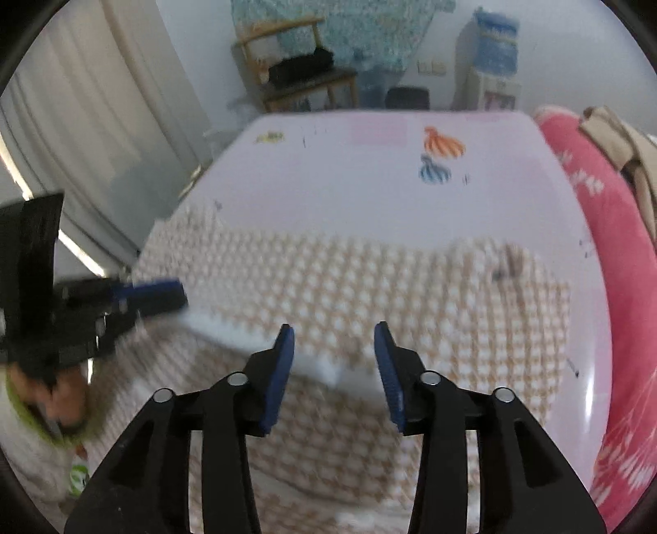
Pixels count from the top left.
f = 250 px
pixel of the checked garment: 369,287
camera range to point 334,396: 15.0 centimeters
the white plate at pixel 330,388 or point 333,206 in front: White plate not found
